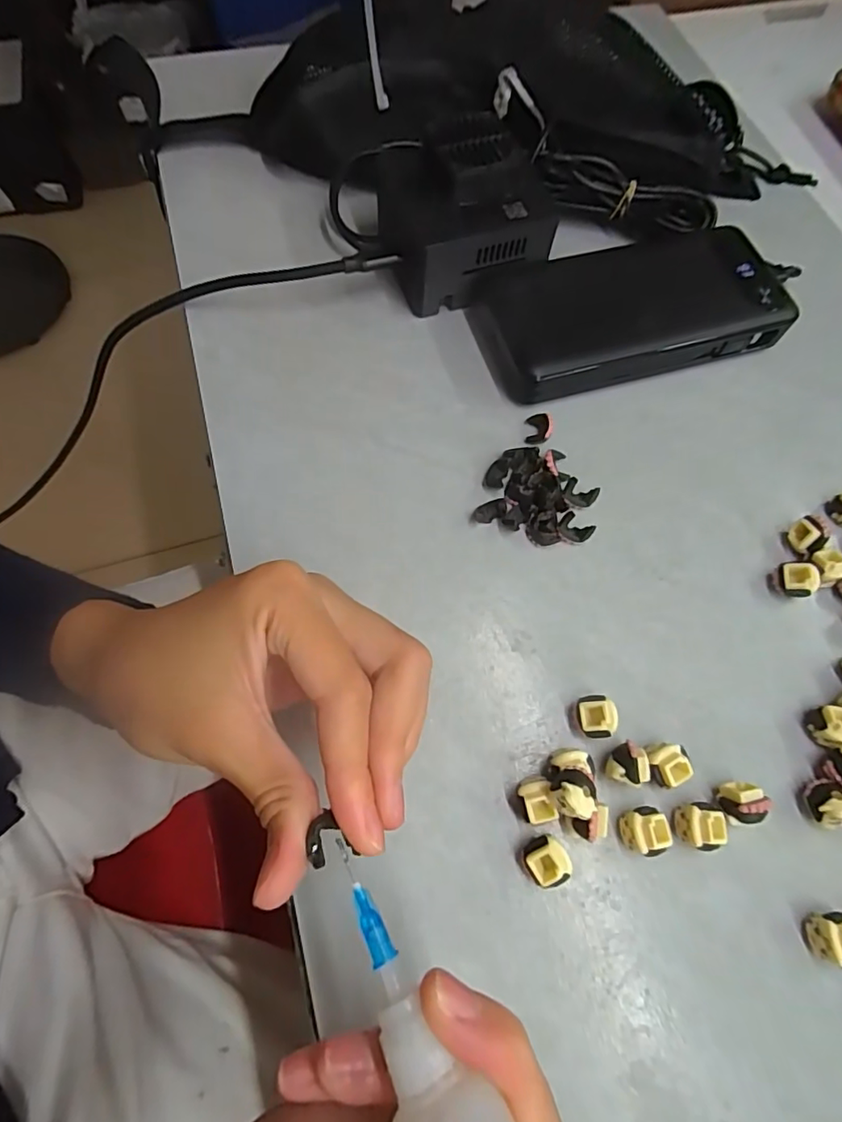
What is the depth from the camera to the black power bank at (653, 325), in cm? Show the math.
Edges: (480, 348), (781, 275)
True span across the line of sight ≈ 16.5 cm
Span in pixels = √((781 − 480)² + (348 − 275)²) = 310 px
Focal length ≈ 540 px
Distance = focal length × true span / span in pixels = 540 × 16.5 / 310 = 28.7 cm
